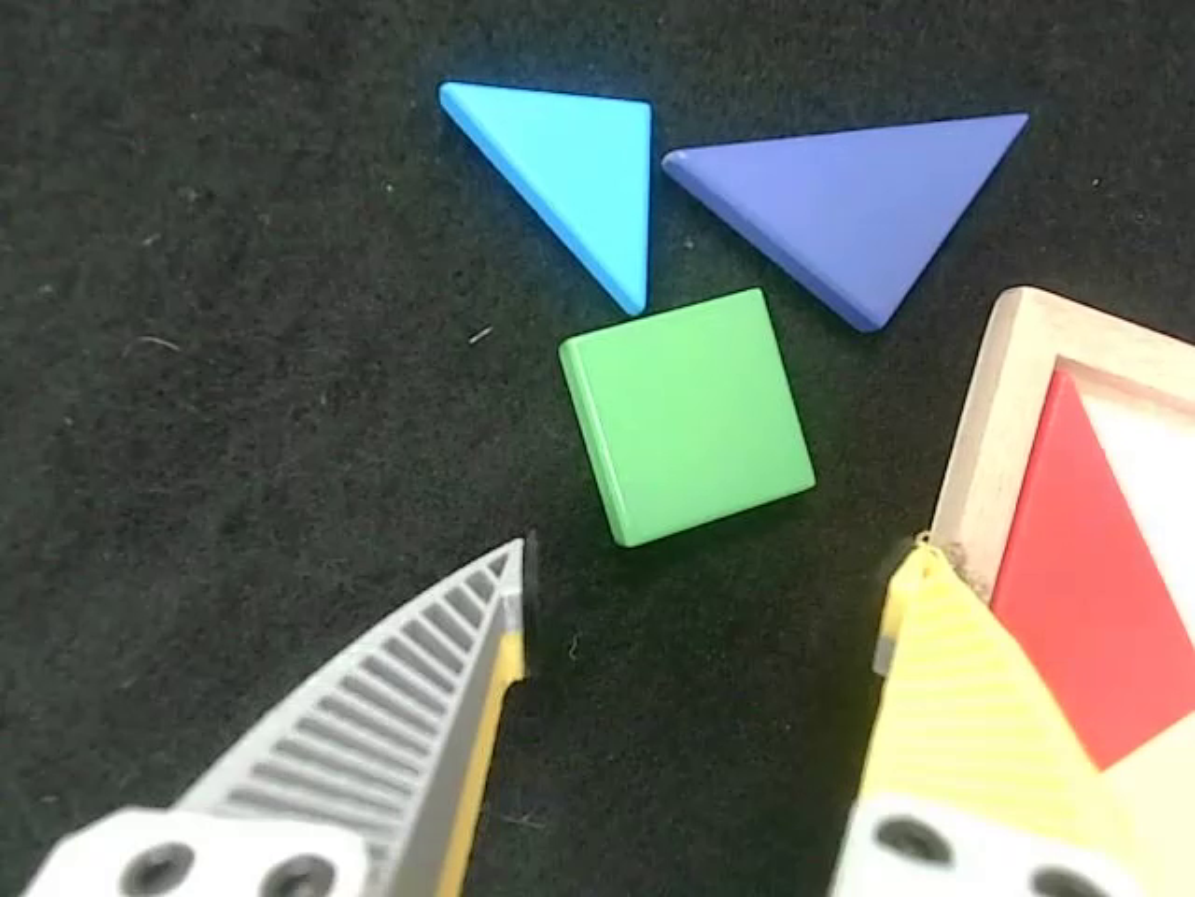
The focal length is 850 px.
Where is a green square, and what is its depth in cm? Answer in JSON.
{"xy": [689, 417], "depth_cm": 13.9}
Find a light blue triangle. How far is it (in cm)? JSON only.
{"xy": [570, 178], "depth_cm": 13.6}
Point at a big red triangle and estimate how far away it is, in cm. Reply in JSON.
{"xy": [1106, 589], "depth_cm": 15.3}
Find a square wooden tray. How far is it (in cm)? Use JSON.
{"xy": [988, 421], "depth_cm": 15.1}
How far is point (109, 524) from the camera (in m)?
0.133
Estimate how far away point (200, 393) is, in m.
0.135
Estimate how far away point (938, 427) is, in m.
0.155
